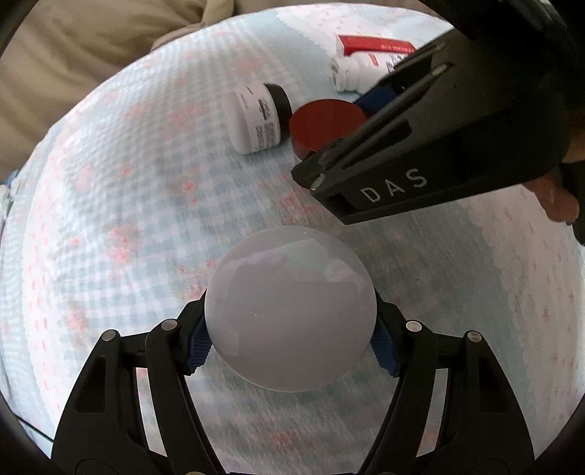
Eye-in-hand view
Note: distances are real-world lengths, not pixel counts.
The spot at pixel (105, 174) lies at a distance from the spot at pixel (444, 243) of about 33.8 cm.
The distance from the camera to the spot at pixel (353, 68) is 17.9 cm.
Measured in 3D, the distance from the spot at pixel (353, 68) to the spot at pixel (289, 89) is 7.4 cm.
Ranking the spot at pixel (373, 257) and the spot at pixel (361, 323) by depth, the farther comes out as the spot at pixel (373, 257).
The z-distance from the camera to the spot at pixel (191, 313) is 8.4 cm.
Comparing the spot at pixel (289, 89) with the spot at pixel (444, 243), the object at greater depth is the spot at pixel (289, 89).
The estimated depth of the spot at pixel (105, 174) from the camera is 18.6 cm.
